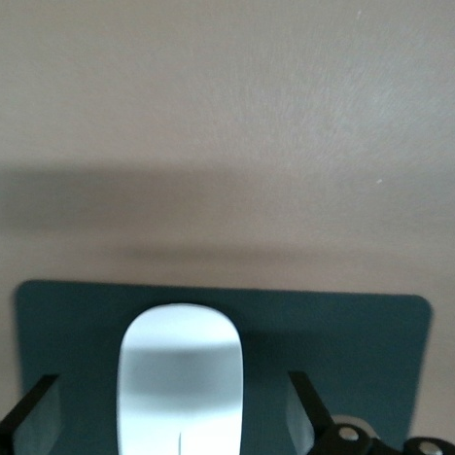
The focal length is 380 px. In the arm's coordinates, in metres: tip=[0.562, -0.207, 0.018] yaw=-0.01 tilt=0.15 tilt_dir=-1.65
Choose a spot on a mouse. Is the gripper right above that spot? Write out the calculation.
Mouse: pixel (178, 379)
Spot straight below the gripper: (178, 363)
Offset right in the picture ≈ 0.000 m
Offset up in the picture ≈ -0.008 m
Picture right, in the arm's axes = (cos(yaw), sin(yaw)) = (cos(-0.01), sin(-0.01)) = (1.000, -0.010)
Picture up, in the arm's axes = (-sin(yaw), cos(yaw)) = (0.010, 1.000)
Move = offset right × picture right + offset up × picture up = 0.000 × (1.000, -0.010) + (-0.008) × (0.010, 1.000) = (0.000, -0.008) m
New position = tip + move = (0.562, -0.207) + (0.000, -0.008) = (0.562, -0.215) m
Distance to move = √(0.000² + (-0.008)²) = 0.008 m
Lined up (within 0.02 m)? 0.008 < 0.02, so yes
